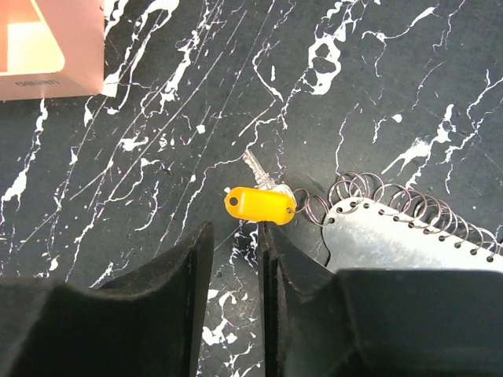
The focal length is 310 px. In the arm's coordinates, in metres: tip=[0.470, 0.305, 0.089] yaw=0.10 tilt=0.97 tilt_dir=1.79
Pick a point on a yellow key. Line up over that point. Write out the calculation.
Yellow key: at (252, 204)
Where the gripper would land: (254, 223)
Gap right in the picture ≈ 0.000 m
Gap up in the picture ≈ 0.013 m
Picture right, in the arm's axes = (cos(yaw), sin(yaw)) = (cos(0.10), sin(0.10)) = (0.995, 0.100)
Picture up, in the arm's axes = (-sin(yaw), cos(yaw)) = (-0.100, 0.995)
Move = gap right × picture right + gap up × picture up = 0.000 × (0.995, 0.100) + 0.013 × (-0.100, 0.995) = (-0.001, 0.013) m
Target = tip + move = (0.470, 0.305) + (-0.001, 0.013) = (0.469, 0.318) m
Length of the move = √((-0.001)² + 0.013²) = 0.013 m
Lined up already (within 0.02 m)? 0.013 < 0.02, so yes
